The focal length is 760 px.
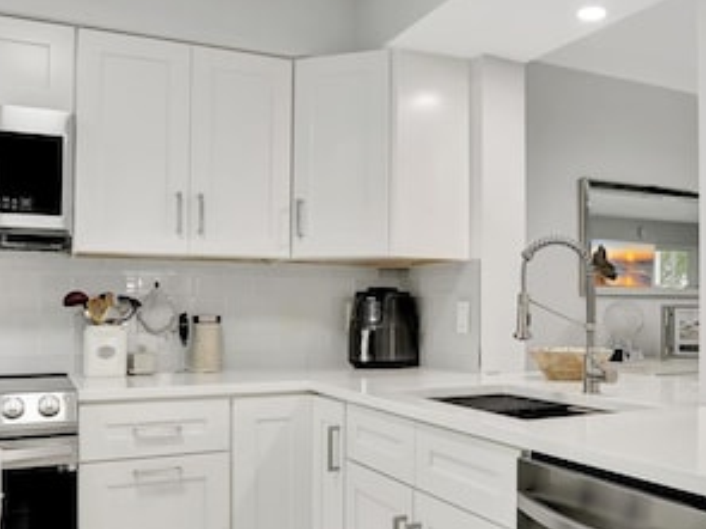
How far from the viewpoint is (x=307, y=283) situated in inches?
130

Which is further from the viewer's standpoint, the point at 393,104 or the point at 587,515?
the point at 393,104

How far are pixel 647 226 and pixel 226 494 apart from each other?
2.72 meters

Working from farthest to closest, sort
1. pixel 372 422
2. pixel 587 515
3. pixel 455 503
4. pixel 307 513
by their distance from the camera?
1. pixel 307 513
2. pixel 372 422
3. pixel 455 503
4. pixel 587 515

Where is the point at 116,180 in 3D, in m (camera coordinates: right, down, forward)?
(-0.81, -0.28, 2.78)

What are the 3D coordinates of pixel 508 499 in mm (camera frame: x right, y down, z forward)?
(327, 492, 1531)

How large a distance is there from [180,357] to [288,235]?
669 millimetres

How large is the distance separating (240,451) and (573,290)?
195 centimetres

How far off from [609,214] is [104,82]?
8.12ft

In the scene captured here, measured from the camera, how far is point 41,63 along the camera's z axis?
275 centimetres

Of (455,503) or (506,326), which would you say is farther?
(506,326)

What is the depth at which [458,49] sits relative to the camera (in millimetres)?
2967

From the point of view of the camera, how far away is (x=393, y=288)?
3.31 meters

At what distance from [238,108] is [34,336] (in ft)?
3.67

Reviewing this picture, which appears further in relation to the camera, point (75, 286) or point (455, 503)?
point (75, 286)

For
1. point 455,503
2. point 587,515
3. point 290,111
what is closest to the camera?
point 587,515

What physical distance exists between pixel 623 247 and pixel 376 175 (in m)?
1.70

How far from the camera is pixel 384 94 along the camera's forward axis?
2.96 m

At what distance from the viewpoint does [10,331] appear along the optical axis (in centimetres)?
287

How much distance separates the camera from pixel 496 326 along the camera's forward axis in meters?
2.96

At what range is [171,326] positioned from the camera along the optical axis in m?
3.08

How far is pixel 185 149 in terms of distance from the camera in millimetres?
2887

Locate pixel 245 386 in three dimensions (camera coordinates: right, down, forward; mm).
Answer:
(-349, 410, 2542)
